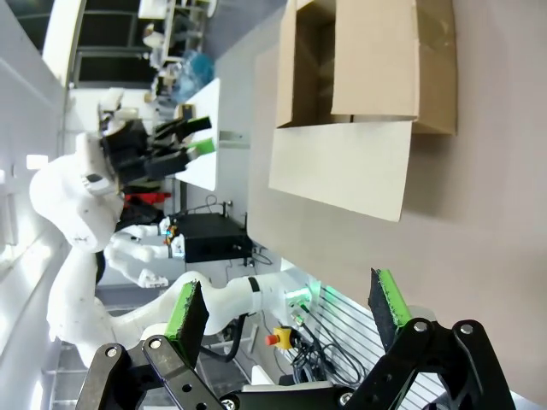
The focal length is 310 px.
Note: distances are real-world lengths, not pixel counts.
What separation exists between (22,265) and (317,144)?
434.4 cm

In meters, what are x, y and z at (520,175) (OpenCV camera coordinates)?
(0.302, -0.044, 0.297)

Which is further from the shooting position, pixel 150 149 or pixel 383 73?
pixel 150 149

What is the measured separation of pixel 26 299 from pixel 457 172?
4.613 m

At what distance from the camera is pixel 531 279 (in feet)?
0.924

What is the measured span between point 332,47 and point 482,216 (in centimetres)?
46.6

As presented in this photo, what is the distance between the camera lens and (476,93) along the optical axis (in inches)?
13.37

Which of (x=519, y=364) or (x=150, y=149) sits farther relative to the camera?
(x=150, y=149)

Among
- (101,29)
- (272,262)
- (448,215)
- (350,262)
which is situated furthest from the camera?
(101,29)

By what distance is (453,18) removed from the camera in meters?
0.346

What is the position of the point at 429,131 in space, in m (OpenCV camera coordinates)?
(0.218, -0.113, 0.391)

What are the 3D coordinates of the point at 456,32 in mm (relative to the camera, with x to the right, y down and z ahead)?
(268, -262, 347)

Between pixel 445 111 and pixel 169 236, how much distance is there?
95.82 inches

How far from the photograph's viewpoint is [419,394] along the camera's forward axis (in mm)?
575

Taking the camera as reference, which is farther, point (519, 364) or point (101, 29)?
point (101, 29)

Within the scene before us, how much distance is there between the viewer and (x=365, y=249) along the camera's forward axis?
0.557 meters

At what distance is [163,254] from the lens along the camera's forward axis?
249.6cm

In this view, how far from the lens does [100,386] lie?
0.246 ft

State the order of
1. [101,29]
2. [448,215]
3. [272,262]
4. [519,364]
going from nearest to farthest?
[519,364]
[448,215]
[272,262]
[101,29]

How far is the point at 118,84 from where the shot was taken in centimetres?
428.6

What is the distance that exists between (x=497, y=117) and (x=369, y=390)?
0.398 metres

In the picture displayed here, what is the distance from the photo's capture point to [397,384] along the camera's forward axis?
2.82 inches

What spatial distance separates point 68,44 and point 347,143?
5225 mm
